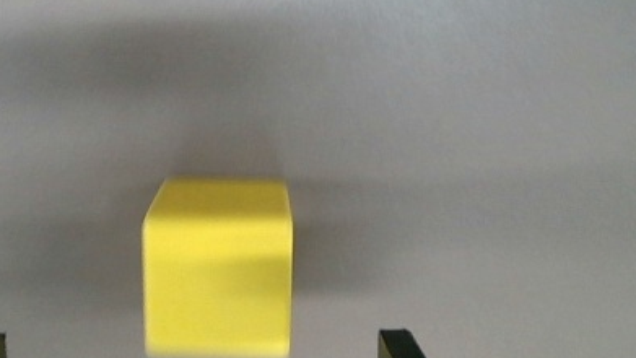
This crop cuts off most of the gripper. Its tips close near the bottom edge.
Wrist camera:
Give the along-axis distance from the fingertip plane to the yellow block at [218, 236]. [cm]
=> The yellow block at [218, 236]: 3.8 cm.
